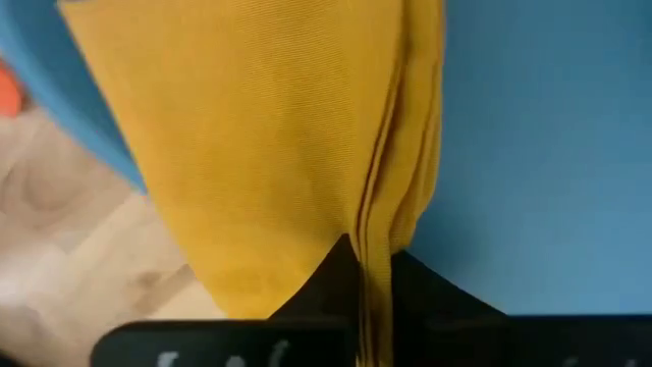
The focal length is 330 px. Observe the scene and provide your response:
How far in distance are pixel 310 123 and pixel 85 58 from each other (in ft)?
0.309

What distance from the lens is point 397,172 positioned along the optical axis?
119 mm

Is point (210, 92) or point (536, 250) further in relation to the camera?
point (536, 250)

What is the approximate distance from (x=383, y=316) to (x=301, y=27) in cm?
9.2

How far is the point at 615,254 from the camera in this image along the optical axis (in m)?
0.159

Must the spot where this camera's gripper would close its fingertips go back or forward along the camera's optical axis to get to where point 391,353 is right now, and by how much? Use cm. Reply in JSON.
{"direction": "back", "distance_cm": 3.1}

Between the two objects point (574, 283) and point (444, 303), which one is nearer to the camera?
point (444, 303)

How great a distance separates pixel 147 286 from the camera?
7.74 inches

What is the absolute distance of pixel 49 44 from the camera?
0.125 meters

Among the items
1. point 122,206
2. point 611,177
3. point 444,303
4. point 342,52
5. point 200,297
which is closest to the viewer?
point 444,303

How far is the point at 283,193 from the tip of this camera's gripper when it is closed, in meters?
0.040

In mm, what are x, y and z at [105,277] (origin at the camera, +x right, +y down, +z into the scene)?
(-134, 54, 196)

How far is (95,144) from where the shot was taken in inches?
5.38

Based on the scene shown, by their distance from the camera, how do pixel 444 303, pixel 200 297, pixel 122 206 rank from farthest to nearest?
pixel 200 297
pixel 122 206
pixel 444 303

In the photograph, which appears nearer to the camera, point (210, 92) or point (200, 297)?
point (210, 92)

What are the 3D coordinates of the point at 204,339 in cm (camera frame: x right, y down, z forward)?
(-1.3, 1.6, 3.5)

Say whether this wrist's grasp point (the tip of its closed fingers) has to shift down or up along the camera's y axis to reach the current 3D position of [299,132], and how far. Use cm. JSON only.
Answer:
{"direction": "up", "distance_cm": 4.0}

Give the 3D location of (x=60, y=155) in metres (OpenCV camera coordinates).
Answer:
(-0.127, -0.015, 0.155)

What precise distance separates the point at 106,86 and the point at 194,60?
0.038 m

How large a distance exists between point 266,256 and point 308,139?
2.20 inches

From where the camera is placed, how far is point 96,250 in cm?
18.5

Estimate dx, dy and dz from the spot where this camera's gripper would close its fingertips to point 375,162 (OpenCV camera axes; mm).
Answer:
(6, -28, 8)

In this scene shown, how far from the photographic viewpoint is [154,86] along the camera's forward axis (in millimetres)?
123

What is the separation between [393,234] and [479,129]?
0.065m

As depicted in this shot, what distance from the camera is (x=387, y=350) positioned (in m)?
0.081

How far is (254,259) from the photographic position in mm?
146

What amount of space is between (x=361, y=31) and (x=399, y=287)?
0.267 ft
